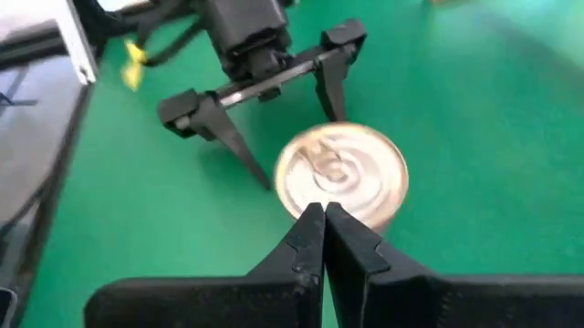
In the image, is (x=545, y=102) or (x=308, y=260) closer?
(x=308, y=260)

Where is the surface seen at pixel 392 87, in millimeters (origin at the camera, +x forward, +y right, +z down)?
(305, 101, -80)

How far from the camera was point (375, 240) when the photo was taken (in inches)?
2.90

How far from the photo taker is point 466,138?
253 mm

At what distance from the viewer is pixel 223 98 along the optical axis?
0.252m

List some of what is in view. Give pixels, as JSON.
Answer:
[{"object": "tin", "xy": [342, 182]}]

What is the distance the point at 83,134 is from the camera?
34.6 cm

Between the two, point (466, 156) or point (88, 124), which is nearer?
point (466, 156)

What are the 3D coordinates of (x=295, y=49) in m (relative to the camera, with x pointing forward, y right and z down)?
(0.379, 0.000, -0.149)

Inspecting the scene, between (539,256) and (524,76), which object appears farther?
(524,76)

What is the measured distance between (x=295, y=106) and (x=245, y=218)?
13.5cm

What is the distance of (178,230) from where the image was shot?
0.798ft

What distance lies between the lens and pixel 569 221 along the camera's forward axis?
0.197 metres

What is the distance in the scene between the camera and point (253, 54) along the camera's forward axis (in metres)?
0.232

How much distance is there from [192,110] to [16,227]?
20.9cm

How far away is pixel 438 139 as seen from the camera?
0.256 meters

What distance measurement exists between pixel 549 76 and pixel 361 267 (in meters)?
0.334

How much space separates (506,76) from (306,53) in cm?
20.2
